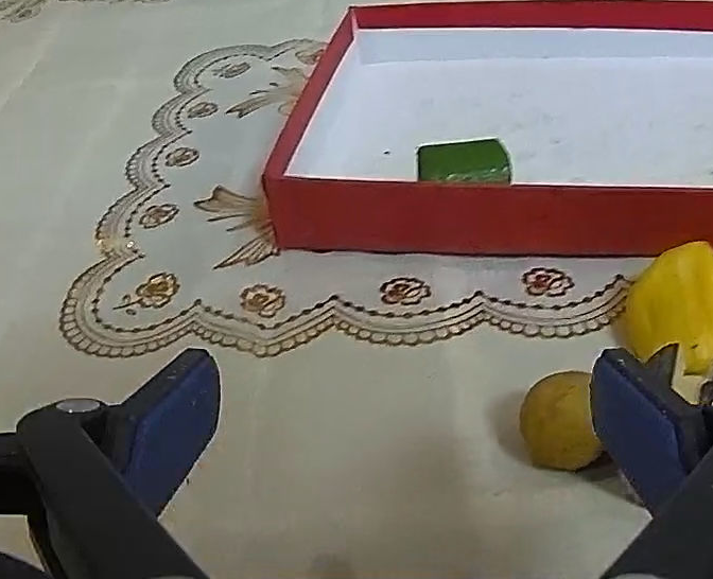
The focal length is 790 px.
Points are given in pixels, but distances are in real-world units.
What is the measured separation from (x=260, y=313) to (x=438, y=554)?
11.9 centimetres

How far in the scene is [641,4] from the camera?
40.5cm

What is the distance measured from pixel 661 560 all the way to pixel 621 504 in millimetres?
151

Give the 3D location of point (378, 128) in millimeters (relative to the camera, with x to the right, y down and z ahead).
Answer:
(10, -79, 386)

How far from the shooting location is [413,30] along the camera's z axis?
1.430ft

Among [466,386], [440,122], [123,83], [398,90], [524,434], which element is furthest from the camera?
[123,83]

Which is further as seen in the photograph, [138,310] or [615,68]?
[615,68]

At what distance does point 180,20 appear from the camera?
545 mm

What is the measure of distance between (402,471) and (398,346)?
54 millimetres

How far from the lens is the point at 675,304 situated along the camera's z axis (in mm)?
241

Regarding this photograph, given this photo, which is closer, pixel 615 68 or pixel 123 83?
pixel 615 68

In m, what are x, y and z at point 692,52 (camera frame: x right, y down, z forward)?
(0.192, -0.132, 0.410)

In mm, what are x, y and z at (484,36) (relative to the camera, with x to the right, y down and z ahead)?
(72, -142, 429)

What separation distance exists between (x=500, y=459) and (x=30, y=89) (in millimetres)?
404

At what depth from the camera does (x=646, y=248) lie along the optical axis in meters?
0.285

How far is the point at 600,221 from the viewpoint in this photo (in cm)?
28.0

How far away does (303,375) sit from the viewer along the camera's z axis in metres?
0.264

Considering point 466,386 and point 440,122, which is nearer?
point 466,386

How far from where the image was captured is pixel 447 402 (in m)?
0.249

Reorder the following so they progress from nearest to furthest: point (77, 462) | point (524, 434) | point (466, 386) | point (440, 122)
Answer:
point (77, 462)
point (524, 434)
point (466, 386)
point (440, 122)

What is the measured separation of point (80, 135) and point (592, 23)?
0.296 metres

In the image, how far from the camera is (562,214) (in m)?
0.281

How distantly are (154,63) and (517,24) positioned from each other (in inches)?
9.24
